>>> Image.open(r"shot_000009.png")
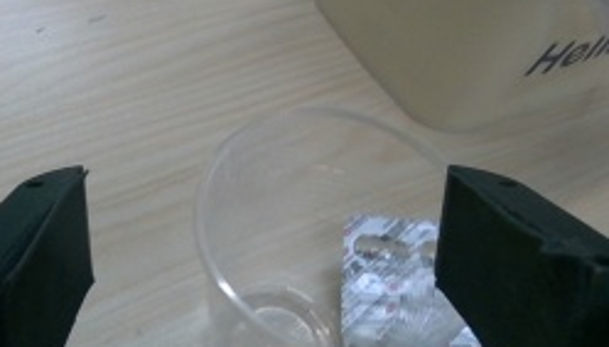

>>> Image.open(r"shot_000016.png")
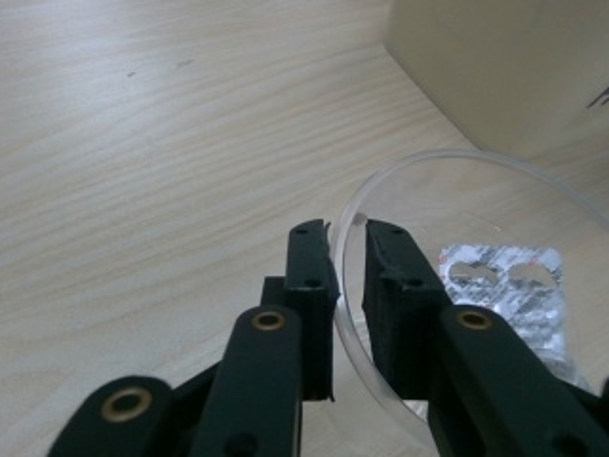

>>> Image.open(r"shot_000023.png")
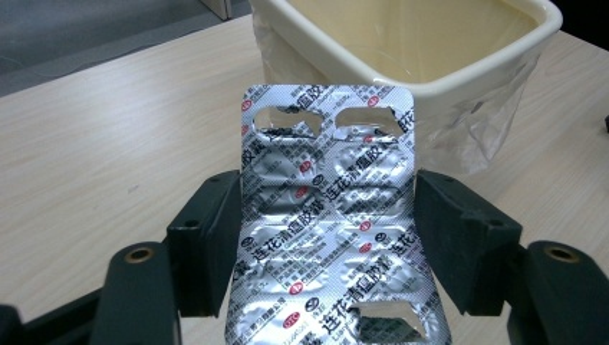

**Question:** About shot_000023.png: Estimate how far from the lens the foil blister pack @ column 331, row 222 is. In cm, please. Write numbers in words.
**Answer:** Nine centimetres.

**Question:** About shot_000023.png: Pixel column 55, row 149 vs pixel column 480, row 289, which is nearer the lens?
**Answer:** Pixel column 480, row 289.

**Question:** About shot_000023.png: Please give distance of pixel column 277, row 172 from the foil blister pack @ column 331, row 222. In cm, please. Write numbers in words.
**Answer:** Two centimetres.

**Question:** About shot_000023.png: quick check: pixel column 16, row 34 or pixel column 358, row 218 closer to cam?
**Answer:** Pixel column 358, row 218.

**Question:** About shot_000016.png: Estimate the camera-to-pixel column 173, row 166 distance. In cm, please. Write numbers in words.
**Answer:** Twenty-one centimetres.

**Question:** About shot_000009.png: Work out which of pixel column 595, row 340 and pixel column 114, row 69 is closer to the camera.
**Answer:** Pixel column 595, row 340.

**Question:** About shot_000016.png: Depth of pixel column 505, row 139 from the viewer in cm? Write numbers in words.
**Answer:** Twenty-three centimetres.

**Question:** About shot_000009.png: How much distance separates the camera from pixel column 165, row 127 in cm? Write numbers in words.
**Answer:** Twenty-six centimetres.

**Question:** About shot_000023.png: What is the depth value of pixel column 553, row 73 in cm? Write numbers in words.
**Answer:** Forty centimetres.

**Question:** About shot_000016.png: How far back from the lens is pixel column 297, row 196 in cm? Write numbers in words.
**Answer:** Twenty-one centimetres.

